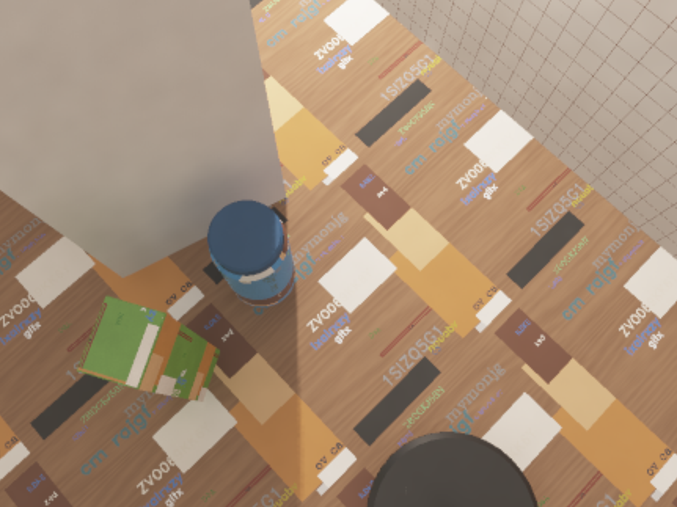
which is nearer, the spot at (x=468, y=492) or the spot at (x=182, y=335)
spot at (x=182, y=335)

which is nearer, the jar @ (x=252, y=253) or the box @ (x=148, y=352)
box

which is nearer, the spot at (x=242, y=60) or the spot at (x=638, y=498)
spot at (x=242, y=60)

